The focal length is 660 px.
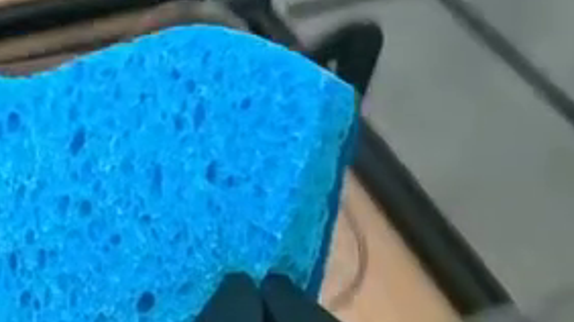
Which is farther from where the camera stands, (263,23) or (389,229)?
(263,23)

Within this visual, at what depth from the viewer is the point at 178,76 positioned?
0.399 ft

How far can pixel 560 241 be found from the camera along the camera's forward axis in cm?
153.0

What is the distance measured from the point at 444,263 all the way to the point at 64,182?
0.266 meters

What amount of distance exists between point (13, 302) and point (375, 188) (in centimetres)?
28.3

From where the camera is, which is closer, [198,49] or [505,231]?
[198,49]

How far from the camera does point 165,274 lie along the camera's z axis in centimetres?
11.3

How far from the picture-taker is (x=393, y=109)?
1712mm

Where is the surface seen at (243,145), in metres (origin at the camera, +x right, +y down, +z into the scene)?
(-0.008, -0.003, 0.116)

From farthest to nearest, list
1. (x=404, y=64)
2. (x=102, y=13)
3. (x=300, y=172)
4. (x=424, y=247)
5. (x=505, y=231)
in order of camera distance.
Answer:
(x=404, y=64) > (x=505, y=231) > (x=102, y=13) > (x=424, y=247) > (x=300, y=172)

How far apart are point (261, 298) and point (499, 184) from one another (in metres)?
1.590

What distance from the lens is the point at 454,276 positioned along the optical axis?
1.144 ft

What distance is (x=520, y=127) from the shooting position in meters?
1.750

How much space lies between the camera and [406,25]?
194.6 cm

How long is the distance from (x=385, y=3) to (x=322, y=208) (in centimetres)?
196.1

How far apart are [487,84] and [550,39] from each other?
12.22 inches

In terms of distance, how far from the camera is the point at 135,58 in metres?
0.125

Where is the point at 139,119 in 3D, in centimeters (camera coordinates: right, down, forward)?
(-2.8, -0.8, 12.1)

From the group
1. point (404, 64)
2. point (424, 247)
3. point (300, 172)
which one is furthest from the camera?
point (404, 64)

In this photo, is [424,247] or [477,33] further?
[477,33]

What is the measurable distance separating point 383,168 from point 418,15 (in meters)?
1.682

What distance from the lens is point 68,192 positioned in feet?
0.398

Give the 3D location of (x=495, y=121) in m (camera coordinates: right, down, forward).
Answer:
(0.511, -0.096, 1.747)
